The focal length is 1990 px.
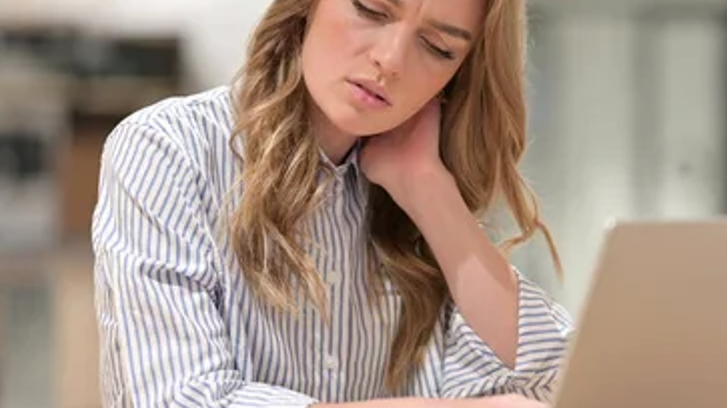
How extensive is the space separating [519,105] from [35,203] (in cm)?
840

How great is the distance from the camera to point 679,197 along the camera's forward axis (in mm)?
12049

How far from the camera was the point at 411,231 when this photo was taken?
2.21m

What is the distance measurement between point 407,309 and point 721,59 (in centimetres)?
991

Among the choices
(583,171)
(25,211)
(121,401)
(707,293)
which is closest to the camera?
(707,293)

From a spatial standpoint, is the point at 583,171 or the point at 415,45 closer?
the point at 415,45

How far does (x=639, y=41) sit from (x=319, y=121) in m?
10.0

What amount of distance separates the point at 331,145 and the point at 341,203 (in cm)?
6

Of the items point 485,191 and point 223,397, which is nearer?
point 223,397

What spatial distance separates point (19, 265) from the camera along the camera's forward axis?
362 inches

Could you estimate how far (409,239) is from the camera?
2.20 metres

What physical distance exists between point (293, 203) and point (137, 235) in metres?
0.21

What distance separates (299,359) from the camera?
2.08 meters

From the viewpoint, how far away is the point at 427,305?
2.19m

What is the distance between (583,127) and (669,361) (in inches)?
420

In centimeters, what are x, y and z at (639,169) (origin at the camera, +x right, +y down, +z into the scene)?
(169, -21, 1208)

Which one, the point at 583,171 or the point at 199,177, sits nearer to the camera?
the point at 199,177

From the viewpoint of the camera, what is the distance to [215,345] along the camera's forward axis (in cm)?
185

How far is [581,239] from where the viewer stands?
1224cm

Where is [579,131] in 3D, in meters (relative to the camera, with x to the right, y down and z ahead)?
(1.32, -0.45, 12.13)

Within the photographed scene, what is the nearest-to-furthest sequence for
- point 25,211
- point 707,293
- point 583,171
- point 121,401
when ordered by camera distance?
1. point 707,293
2. point 121,401
3. point 25,211
4. point 583,171

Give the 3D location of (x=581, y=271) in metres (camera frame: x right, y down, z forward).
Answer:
(1.33, 0.41, 12.12)

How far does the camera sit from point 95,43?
1198 centimetres
